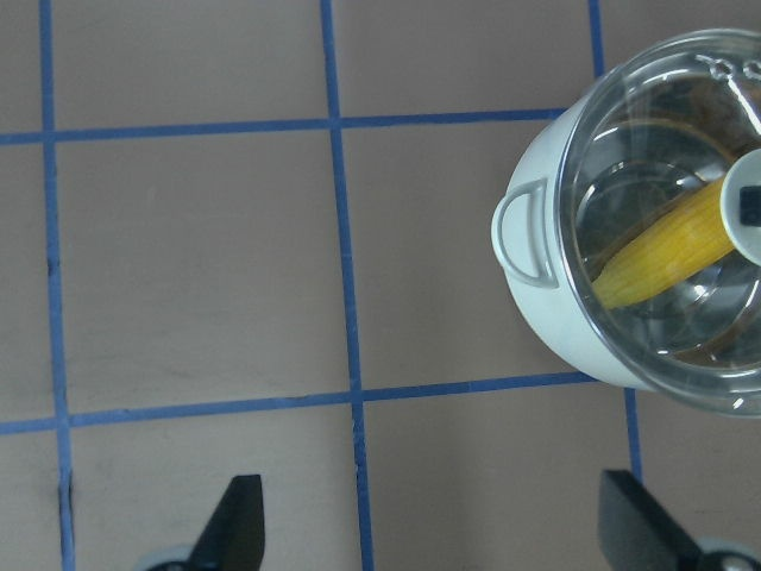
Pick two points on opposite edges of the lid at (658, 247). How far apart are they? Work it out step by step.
Physical size ≈ 22.6 cm
Opposite edges: (658, 44), (658, 387)
Apparent size = 387 - 44 = 343 px
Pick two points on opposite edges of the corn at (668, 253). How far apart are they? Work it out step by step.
Physical size ≈ 4.6 cm
Opposite edges: (652, 225), (683, 278)
Apparent size = sqrt((683 - 652)^2 + (278 - 225)^2) = 61 px
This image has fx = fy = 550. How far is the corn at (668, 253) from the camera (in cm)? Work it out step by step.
Depth = focal length * physical size / apparent size = 550 * 4.6 / 61 = 41.5 cm
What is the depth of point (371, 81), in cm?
48.1
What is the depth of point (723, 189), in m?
0.32
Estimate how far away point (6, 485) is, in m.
0.44
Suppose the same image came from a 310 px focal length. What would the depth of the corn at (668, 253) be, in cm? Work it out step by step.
Depth = focal length * physical size / apparent size = 310 * 4.6 / 61 = 23.4 cm
